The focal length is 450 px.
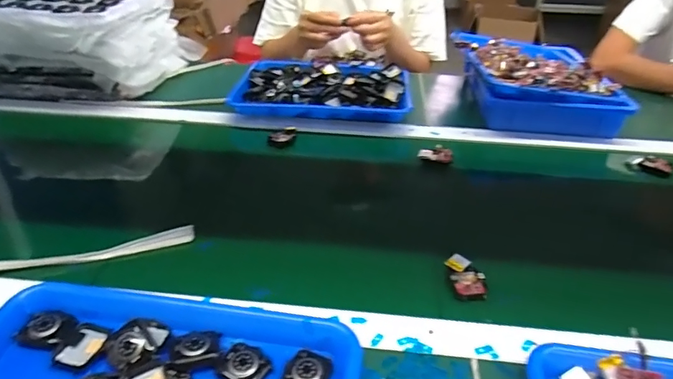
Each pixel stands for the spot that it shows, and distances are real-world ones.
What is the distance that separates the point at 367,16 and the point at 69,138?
0.67 meters

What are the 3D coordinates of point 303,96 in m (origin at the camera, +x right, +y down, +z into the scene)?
(-0.059, -0.169, 0.819)

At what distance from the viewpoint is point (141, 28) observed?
857 millimetres

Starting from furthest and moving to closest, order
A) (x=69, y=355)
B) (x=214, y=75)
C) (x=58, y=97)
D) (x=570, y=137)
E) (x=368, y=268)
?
(x=214, y=75), (x=58, y=97), (x=570, y=137), (x=368, y=268), (x=69, y=355)

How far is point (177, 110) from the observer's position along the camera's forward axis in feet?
2.67

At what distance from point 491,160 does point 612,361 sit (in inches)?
18.80

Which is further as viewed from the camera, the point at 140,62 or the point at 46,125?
the point at 46,125

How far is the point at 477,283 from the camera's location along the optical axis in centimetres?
48.4

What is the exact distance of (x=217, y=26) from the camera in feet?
6.27

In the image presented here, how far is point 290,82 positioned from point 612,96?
0.56m

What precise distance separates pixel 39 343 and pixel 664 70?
1.16m

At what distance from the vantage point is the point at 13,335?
16.21 inches

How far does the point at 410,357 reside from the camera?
0.41 m

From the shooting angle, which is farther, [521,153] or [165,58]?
[165,58]

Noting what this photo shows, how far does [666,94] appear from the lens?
38.67 inches

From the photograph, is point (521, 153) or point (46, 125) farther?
point (46, 125)

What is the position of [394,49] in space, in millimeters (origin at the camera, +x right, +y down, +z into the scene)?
(135, -323, 1041)

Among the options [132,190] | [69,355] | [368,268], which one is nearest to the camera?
[69,355]

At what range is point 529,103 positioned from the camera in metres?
0.75

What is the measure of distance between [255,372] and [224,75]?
79.3 cm

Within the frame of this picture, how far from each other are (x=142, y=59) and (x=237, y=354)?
645mm

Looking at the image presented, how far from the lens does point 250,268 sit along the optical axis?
62.2 cm

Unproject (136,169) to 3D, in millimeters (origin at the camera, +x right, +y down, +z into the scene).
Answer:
(-406, -42, 916)
